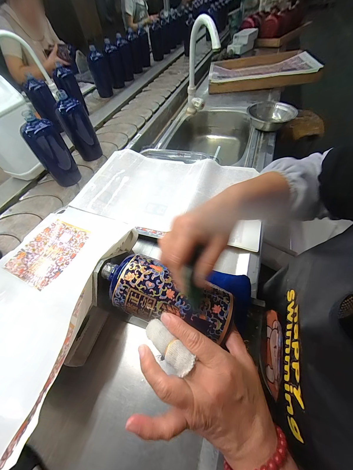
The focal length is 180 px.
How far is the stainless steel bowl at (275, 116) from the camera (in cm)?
67.0
